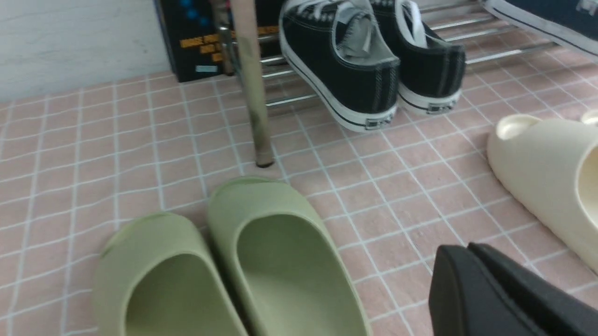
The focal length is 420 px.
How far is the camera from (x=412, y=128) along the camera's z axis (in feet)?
1.82

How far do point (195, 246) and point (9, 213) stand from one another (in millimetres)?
277

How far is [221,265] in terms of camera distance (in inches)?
14.74

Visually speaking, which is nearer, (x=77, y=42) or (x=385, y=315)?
(x=385, y=315)

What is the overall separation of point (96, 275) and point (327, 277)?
0.686 ft

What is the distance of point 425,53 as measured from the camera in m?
0.43

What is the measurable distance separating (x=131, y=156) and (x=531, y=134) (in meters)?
0.47

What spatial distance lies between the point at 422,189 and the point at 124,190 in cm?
34.5

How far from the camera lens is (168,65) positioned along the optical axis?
0.69 meters

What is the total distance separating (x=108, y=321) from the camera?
337mm

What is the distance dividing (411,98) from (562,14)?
0.965 ft

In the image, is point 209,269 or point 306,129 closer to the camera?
point 209,269

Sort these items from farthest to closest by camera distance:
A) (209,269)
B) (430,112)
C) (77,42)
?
(77,42)
(430,112)
(209,269)

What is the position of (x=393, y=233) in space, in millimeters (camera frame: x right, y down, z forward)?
(96, 62, 438)

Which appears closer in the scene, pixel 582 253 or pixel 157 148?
pixel 582 253

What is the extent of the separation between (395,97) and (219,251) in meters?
0.23

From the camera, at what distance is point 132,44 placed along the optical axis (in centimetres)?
65.1

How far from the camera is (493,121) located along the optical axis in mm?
564

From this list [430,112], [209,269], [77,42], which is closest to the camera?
[209,269]

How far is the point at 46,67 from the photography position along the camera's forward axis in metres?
0.64

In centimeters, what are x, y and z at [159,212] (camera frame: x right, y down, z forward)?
(-15.0, 4.2, 44.7)

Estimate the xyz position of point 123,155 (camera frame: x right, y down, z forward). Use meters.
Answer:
(-0.228, -0.023, 0.543)

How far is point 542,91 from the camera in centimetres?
61.0
